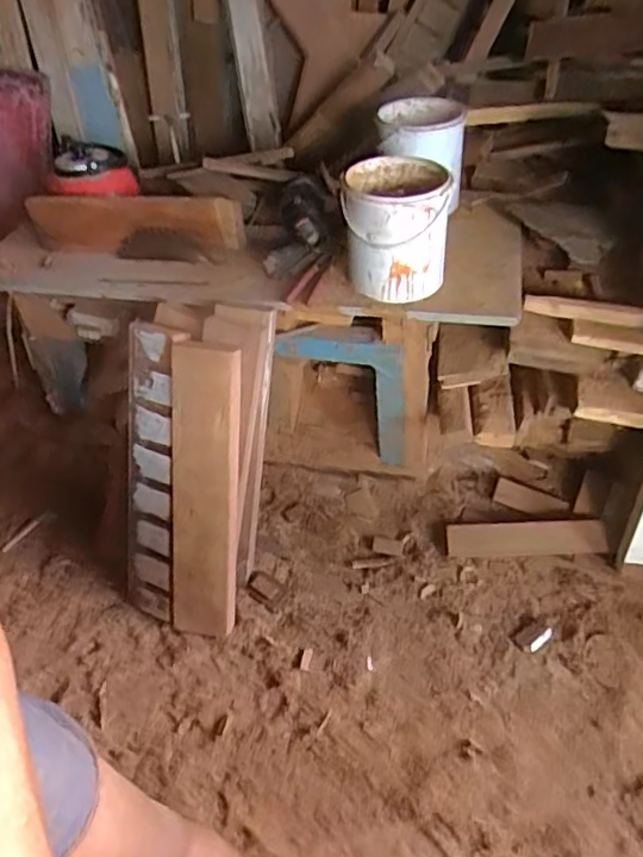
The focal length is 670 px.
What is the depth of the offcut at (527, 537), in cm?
142.3
